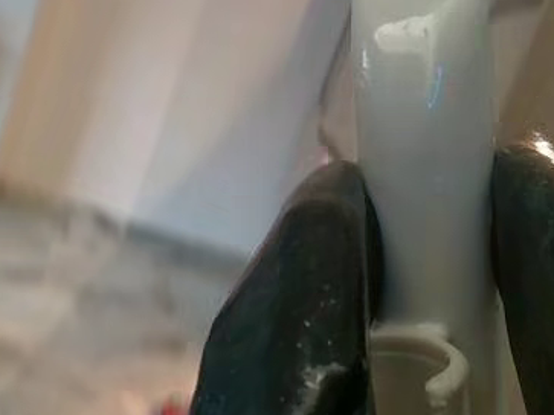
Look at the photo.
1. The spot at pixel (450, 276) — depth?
8.3 centimetres.
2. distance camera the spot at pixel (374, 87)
8.6 centimetres.
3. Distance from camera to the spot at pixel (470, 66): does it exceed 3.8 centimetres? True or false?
True.
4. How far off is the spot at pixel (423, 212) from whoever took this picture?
8.4 centimetres.
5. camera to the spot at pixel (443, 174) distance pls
8.3 centimetres.
